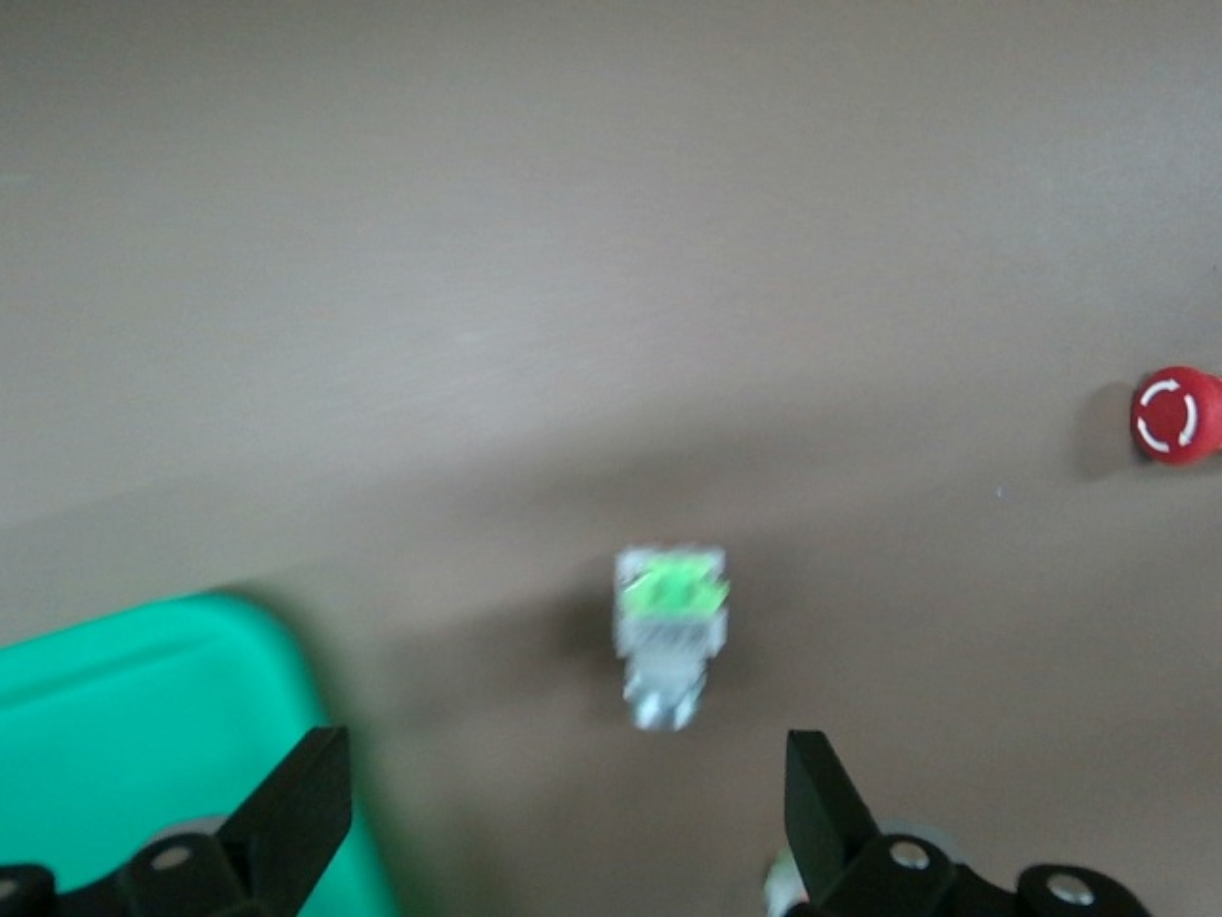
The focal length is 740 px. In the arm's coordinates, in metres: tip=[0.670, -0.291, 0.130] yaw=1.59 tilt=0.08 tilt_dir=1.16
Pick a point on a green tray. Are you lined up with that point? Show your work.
Green tray: at (146, 717)
Going straight down, the gripper lands at: (567, 580)
Error right in the picture: about -0.169 m
Error up in the picture: about -0.048 m
Picture right, in the arm's axes = (cos(yaw), sin(yaw)) = (cos(1.59), sin(1.59)) = (-0.019, 1.000)
Picture up, in the arm's axes = (-sin(yaw), cos(yaw)) = (-1.000, -0.019)
Move = error right * picture right + error up * picture up = -0.169 * (-0.019, 1.000) + (-0.048) * (-1.000, -0.019) = (0.051, -0.168) m
New position = tip + move = (0.670, -0.291) + (0.051, -0.168) = (0.721, -0.459) m
Distance to move = sqrt(0.051^2 + (-0.168)^2) = 0.176 m
Lined up (within 0.02 m)? 0.176 >= 0.02, so no
